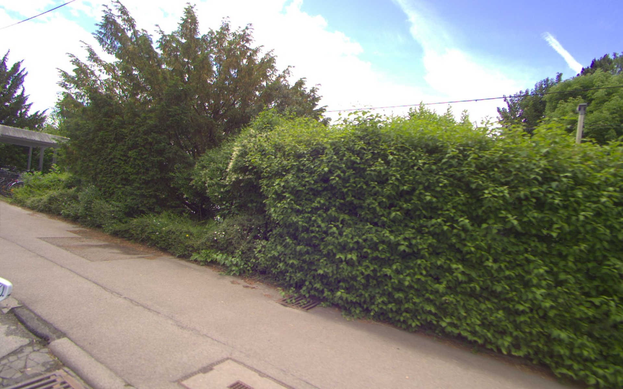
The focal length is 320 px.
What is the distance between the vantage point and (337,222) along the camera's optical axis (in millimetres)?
4538

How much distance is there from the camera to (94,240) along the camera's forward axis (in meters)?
7.03

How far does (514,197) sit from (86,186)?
959cm

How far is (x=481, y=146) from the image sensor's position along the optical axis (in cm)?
358

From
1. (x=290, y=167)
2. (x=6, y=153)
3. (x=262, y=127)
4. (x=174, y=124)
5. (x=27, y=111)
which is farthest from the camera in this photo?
(x=27, y=111)

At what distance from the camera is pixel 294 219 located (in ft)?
15.2

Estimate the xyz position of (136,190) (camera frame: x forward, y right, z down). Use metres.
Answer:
(7.53, -4.16, -0.30)

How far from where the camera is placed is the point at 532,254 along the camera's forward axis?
3350mm

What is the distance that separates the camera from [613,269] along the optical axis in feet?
10.1

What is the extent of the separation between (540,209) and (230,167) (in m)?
4.83

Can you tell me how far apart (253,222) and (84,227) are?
5601mm

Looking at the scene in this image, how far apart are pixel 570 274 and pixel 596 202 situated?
0.72 metres

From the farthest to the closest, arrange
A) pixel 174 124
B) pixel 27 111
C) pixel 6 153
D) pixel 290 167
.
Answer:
pixel 27 111, pixel 6 153, pixel 174 124, pixel 290 167

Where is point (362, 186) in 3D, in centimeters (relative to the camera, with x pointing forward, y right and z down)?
(415, 65, -21)

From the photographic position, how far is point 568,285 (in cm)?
321

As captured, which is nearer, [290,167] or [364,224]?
[364,224]

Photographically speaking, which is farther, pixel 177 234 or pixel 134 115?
pixel 134 115

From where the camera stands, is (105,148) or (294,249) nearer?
(294,249)

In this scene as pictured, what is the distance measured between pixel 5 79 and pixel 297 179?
73.3 feet

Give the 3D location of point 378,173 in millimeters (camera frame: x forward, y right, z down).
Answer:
(4098, 842, -369)

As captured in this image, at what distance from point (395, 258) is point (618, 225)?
216 centimetres

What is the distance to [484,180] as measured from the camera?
3.50m

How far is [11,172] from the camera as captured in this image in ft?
45.9
